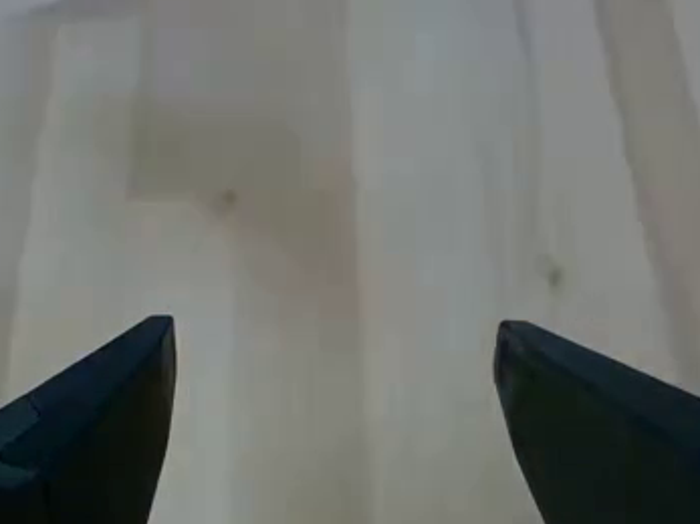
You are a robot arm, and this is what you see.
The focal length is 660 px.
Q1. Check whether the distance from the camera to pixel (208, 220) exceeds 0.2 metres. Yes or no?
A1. yes

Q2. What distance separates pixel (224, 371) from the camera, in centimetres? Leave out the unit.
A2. 23.1

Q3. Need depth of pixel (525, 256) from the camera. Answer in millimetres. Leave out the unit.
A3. 230

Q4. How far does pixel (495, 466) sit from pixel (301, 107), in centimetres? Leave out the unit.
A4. 15.0

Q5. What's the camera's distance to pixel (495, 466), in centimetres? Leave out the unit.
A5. 21.1

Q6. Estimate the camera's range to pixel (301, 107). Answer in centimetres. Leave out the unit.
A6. 26.3

